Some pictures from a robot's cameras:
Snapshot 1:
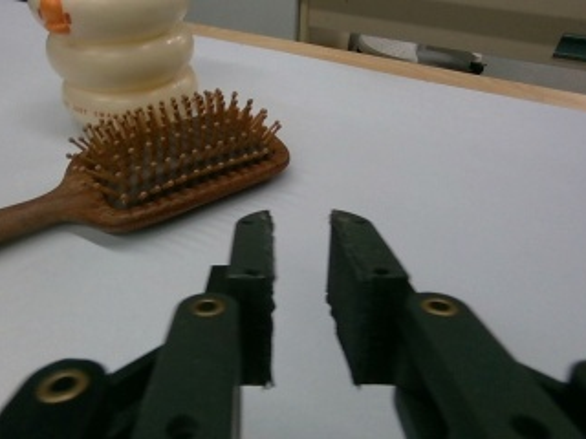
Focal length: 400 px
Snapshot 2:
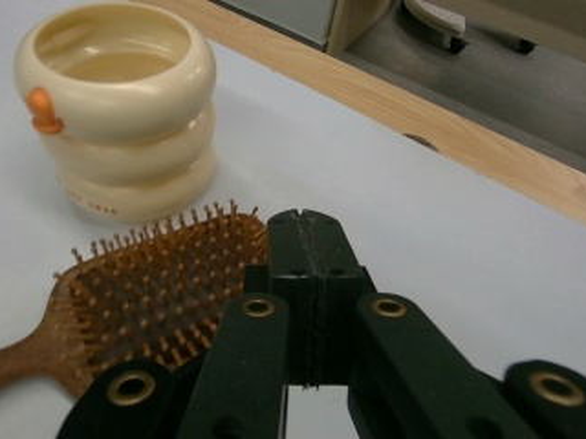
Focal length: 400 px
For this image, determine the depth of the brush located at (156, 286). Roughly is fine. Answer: The brush located at (156, 286) sits about 18 cm away.
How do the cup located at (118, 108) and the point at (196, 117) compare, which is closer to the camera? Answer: the cup located at (118, 108)
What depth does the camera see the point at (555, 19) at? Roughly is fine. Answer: The point at (555, 19) sits about 111 cm away.
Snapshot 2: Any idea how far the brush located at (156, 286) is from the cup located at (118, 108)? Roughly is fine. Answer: About 8 cm.
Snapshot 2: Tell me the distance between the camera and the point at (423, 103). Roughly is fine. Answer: 42 cm, roughly.
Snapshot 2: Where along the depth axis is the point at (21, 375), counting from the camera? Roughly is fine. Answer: 18 cm, roughly.
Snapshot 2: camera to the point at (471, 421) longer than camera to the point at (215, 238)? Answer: No.
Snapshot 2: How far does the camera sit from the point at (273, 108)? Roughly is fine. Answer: About 34 cm.
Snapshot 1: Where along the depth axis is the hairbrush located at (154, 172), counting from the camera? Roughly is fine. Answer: Depth: 21 cm.
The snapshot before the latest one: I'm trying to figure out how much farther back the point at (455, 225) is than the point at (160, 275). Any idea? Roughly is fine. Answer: The point at (455, 225) is 4 cm farther back.
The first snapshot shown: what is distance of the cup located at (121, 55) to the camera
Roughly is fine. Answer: Maybe 25 cm.
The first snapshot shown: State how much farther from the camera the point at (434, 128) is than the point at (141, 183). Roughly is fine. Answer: Roughly 10 cm farther from the camera.
